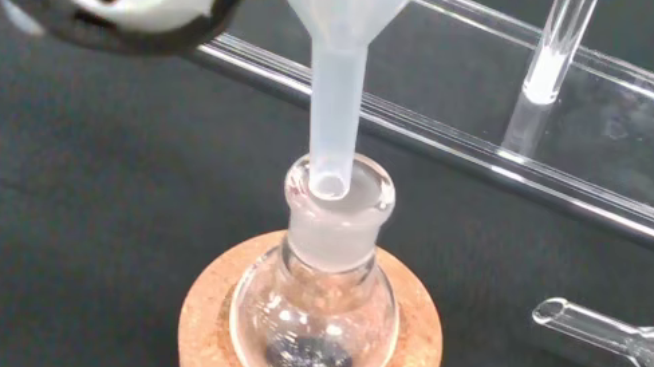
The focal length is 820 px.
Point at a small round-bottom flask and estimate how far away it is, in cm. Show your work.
Location: (314, 315)
Edges: (240, 280), (385, 276)
Apparent size = √((385 - 240)² + (280 - 276)²) = 145 px
Real size ≈ 4.3 cm
Depth = focal length × real size / apparent size = 820 × 4.3 / 145 = 24.3 cm
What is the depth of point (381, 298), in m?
0.233
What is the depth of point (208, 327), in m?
0.235
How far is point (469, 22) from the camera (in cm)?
39.6
